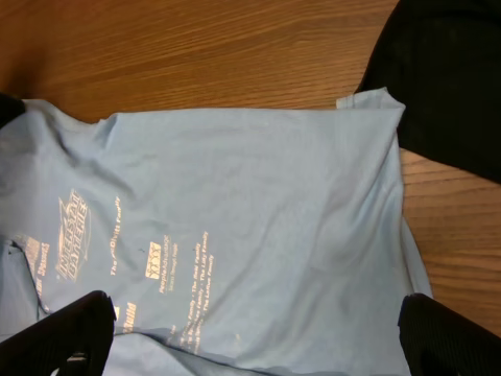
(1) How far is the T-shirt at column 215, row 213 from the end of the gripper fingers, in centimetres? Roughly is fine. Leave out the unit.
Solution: 27
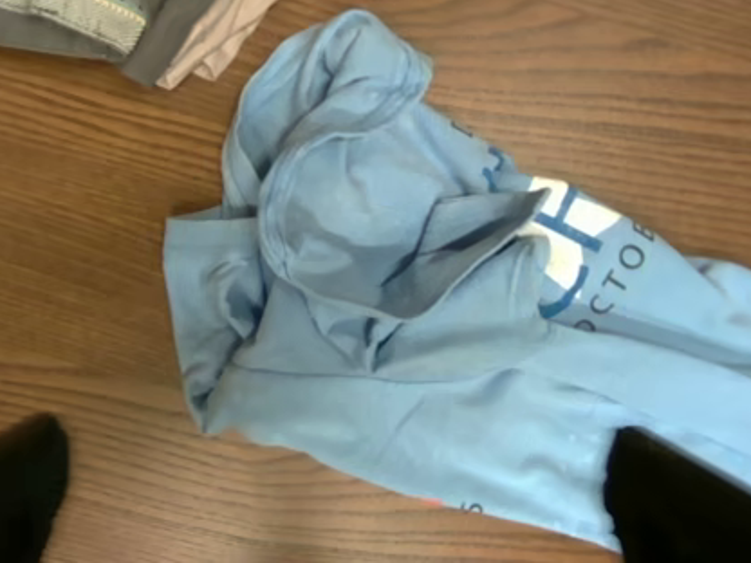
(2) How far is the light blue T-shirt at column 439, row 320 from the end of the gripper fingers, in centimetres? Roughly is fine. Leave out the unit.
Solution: 24
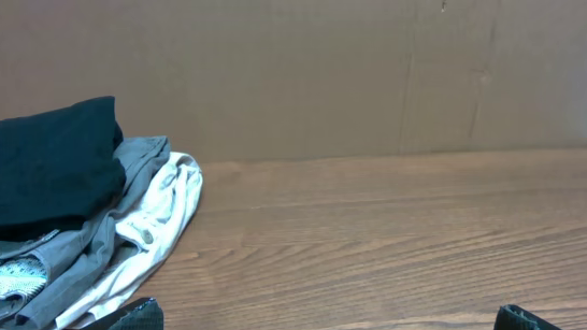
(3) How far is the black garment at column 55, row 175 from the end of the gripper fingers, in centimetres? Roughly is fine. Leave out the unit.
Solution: 35
